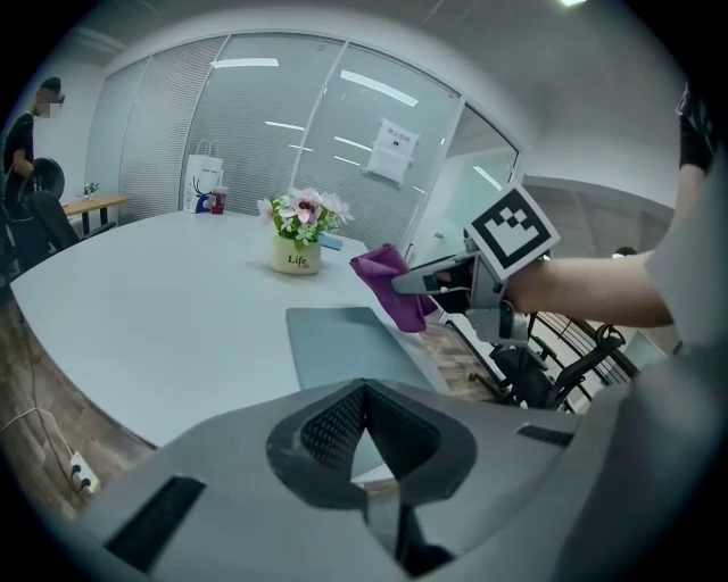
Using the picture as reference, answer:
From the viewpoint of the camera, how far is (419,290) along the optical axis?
208 millimetres

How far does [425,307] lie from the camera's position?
253mm

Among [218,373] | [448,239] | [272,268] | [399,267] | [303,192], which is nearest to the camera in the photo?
[218,373]

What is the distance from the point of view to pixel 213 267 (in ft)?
0.929

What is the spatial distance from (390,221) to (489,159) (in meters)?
1.514

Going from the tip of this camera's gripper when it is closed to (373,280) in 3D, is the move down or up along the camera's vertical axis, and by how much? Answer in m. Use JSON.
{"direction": "up", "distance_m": 0.071}

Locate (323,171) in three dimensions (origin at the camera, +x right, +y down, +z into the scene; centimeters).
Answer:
(-31.4, -95.9, 117.1)

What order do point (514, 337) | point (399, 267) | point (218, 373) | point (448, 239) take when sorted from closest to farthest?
1. point (218, 373)
2. point (514, 337)
3. point (399, 267)
4. point (448, 239)

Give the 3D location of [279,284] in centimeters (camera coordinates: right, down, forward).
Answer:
(-16.5, -1.5, 31.7)

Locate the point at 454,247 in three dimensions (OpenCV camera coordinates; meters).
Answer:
(1.180, -0.587, 2.039)

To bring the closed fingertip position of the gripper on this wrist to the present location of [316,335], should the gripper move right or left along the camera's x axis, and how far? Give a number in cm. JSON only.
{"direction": "left", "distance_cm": 7.0}

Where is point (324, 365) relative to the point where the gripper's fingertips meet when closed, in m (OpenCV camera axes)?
(-0.052, 0.030, 0.074)

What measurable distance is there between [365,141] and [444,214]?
1.551m

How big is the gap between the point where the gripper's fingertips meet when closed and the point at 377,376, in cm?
9.5

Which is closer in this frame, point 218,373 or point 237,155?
point 218,373

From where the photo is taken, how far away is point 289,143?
1029mm

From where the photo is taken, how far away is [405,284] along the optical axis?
0.221 meters

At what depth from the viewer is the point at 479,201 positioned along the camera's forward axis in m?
1.632

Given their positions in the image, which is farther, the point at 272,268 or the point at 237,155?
the point at 237,155

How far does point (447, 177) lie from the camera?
6.554 ft

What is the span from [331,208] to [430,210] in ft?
8.593

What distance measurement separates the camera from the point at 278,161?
108.0 cm

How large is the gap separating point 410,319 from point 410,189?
4.739 ft

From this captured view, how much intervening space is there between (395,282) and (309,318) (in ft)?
0.439

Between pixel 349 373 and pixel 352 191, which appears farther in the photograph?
pixel 352 191

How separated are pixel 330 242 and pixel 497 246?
0.667 metres

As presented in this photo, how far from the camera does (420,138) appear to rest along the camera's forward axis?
111.7cm
